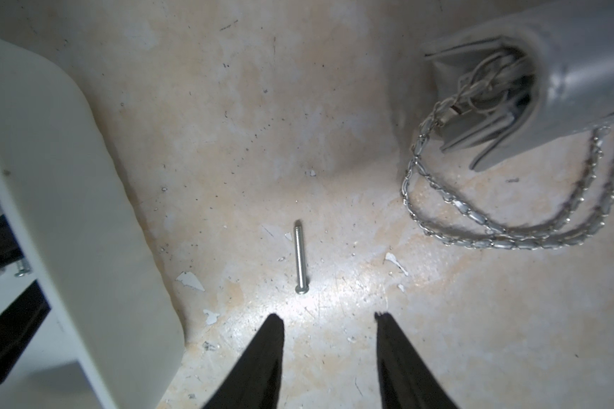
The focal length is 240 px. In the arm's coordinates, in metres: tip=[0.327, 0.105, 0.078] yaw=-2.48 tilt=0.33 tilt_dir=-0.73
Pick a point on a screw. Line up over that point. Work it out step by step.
Screw: at (301, 264)
Going straight down, the gripper lands at: (323, 258)
Error right in the picture ≈ -0.015 m
Error up in the picture ≈ -0.003 m
Picture right, in the arm's axes = (cos(yaw), sin(yaw)) = (cos(-2.48), sin(-2.48)) = (-0.789, -0.614)
Picture up, in the arm's axes = (-sin(yaw), cos(yaw)) = (0.614, -0.789)
Move = error right × picture right + error up × picture up = -0.015 × (-0.789, -0.614) + (-0.003) × (0.614, -0.789) = (0.010, 0.012) m
New position = tip + move = (0.327, 0.105) + (0.010, 0.012) = (0.337, 0.117) m
Distance to move = √(0.010² + 0.012²) = 0.016 m
Already lined up (within 0.02 m)? 0.016 < 0.02, so yes
